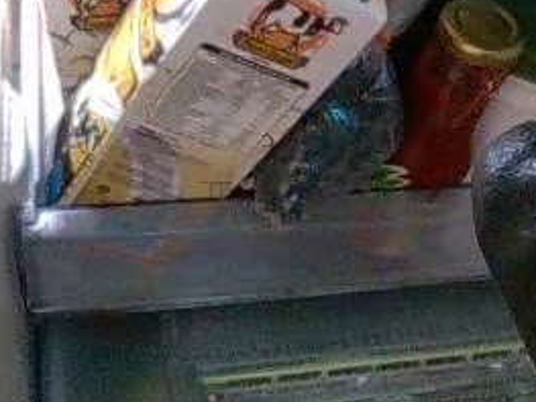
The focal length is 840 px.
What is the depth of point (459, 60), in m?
0.359
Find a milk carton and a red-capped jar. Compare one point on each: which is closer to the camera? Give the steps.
Milk carton: pixel (259, 1), depth ≈ 30.8 cm
Red-capped jar: pixel (467, 60), depth ≈ 35.7 cm
Compare the depths: 30.8 < 35.7
Closer: milk carton
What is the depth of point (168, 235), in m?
0.401
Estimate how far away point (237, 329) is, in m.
0.473
